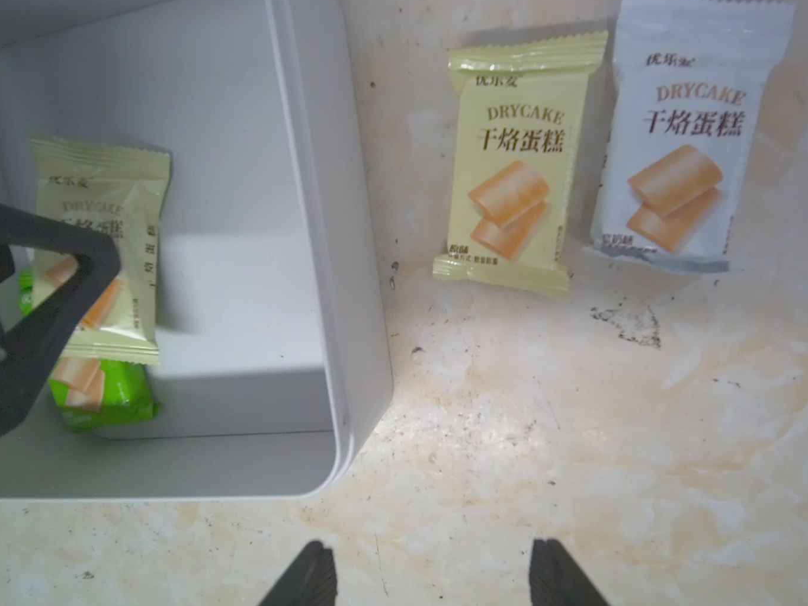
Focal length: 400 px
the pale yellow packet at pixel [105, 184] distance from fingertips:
19.7 cm
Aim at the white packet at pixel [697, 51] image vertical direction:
Up
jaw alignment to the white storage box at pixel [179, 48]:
10.9 cm left; 10.6 cm up
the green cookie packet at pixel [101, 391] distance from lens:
18.8 cm
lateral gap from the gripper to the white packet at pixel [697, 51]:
8.6 cm right
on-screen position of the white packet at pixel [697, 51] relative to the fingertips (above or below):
Above
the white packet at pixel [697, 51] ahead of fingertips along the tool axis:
9.4 cm
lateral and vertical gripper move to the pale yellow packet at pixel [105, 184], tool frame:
14.7 cm left; 5.7 cm up
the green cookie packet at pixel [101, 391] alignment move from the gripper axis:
15.9 cm left; 2.6 cm down
